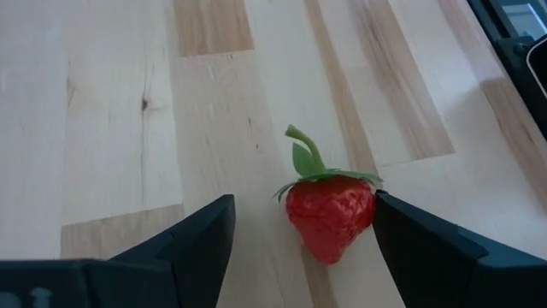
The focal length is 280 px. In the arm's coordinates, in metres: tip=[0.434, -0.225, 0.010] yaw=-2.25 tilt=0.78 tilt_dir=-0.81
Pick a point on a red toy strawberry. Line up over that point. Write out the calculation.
Red toy strawberry: at (329, 215)
Spot straight below the gripper: (301, 205)
Gap right in the image ≈ 0.006 m
Gap up in the image ≈ -0.007 m
Image right, in the arm's axes = (cos(yaw), sin(yaw)) = (cos(-2.25), sin(-2.25)) = (-0.628, -0.778)
Image up, in the arm's axes = (-sin(yaw), cos(yaw)) = (0.778, -0.628)
Move = gap right × image right + gap up × image up = 0.006 × (-0.628, -0.778) + (-0.007) × (0.778, -0.628) = (-0.009, 0.000) m
Goal = tip + move = (0.434, -0.225) + (-0.009, 0.000) = (0.425, -0.225) m
Distance to move = √((-0.009)² + 0.000²) = 0.009 m
Lined up to begin with (within 0.02 m)? 0.009 < 0.02, so yes
